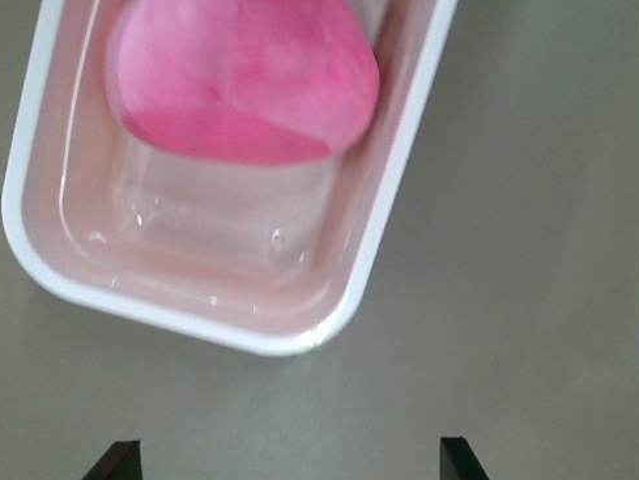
Distance of pixel (298, 389) from the lens (m)? Number only. 0.478
What's the distance from my viewpoint to pixel (630, 41) (m)? Number only. 0.461
So which is further, pixel (557, 450) or pixel (96, 141)? pixel (557, 450)
In this picture, how far from the camera is pixel (149, 430) (m)? Number only. 0.475
